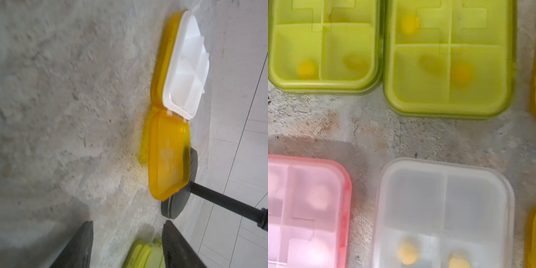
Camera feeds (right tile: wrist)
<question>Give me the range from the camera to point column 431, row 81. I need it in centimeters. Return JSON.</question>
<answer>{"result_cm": 17.5}</answer>
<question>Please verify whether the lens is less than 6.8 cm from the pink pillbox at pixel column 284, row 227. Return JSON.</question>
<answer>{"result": false}</answer>
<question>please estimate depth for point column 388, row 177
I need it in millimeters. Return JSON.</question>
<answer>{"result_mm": 173}</answer>
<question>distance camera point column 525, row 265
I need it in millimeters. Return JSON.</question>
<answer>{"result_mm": 185}</answer>
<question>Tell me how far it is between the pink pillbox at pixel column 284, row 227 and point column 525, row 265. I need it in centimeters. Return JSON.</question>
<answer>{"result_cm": 13.4}</answer>
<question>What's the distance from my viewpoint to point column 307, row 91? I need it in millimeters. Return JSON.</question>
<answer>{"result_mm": 177}</answer>
